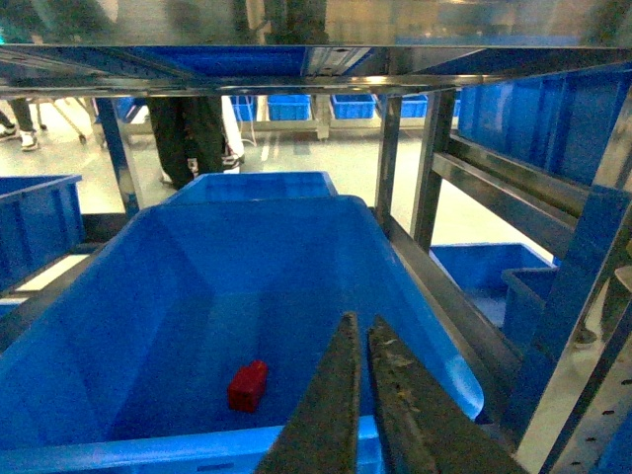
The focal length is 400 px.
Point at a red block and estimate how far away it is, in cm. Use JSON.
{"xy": [247, 389], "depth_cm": 43.4}
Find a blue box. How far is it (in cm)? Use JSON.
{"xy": [244, 187], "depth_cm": 109.0}
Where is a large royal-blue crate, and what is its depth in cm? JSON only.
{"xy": [40, 214], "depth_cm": 92.0}
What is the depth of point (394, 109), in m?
0.99
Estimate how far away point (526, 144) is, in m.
0.69
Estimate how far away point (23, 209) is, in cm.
84.5
